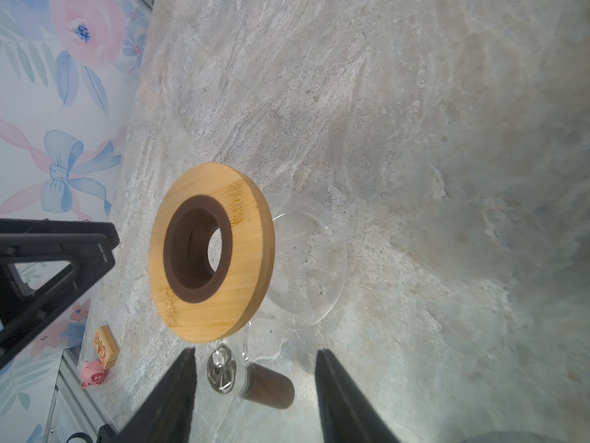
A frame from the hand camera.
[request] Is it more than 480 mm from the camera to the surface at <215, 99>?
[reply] No.
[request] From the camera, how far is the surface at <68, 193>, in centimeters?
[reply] I'd say 42.2 cm.
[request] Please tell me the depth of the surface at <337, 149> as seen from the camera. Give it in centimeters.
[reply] Estimated at 24.3 cm.
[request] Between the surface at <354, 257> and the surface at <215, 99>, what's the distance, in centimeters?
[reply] 27.1 cm
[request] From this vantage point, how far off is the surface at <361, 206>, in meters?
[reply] The camera is 0.226 m from the surface at <361, 206>.
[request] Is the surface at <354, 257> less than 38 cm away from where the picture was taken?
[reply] Yes.
